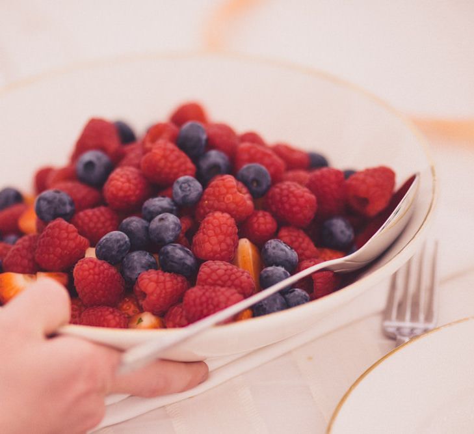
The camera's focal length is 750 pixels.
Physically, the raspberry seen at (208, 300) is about 1.0 inches in length.
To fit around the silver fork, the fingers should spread 1.0 inches.
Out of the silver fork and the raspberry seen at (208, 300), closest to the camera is the raspberry.
